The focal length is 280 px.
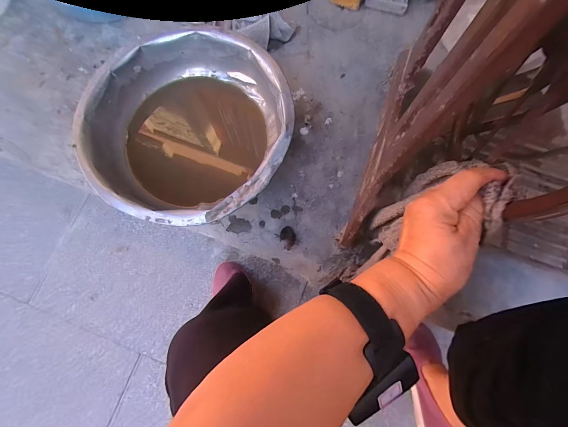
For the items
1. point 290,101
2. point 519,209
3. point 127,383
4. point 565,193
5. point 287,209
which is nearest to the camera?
point 565,193

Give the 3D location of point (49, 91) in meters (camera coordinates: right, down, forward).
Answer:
(-0.509, -0.264, 0.606)

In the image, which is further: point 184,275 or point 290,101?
point 184,275

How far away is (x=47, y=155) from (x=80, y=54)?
0.794 ft

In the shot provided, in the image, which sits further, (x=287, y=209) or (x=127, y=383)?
(x=127, y=383)

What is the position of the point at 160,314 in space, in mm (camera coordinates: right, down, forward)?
(-296, 241, 667)

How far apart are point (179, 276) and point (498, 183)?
651 mm

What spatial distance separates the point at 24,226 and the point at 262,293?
0.713 metres

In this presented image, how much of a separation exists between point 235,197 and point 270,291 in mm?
301

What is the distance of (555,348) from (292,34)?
68.9cm

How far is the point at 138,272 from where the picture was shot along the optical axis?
2.257 ft

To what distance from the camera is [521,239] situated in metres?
0.514

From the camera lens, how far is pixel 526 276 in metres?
0.518

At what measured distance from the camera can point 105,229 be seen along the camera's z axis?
0.711 m

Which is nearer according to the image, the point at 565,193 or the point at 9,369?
the point at 565,193

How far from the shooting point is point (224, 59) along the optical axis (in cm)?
55.0

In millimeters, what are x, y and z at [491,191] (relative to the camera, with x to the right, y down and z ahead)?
(167, -18, 225)

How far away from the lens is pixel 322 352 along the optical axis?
0.181 meters

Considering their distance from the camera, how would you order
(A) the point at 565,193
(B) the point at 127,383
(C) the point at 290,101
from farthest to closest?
(B) the point at 127,383 → (C) the point at 290,101 → (A) the point at 565,193

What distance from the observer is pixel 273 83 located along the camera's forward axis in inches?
19.83

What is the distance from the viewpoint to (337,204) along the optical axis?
54.7 cm

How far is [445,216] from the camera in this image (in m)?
0.217

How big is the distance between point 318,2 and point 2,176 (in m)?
0.947
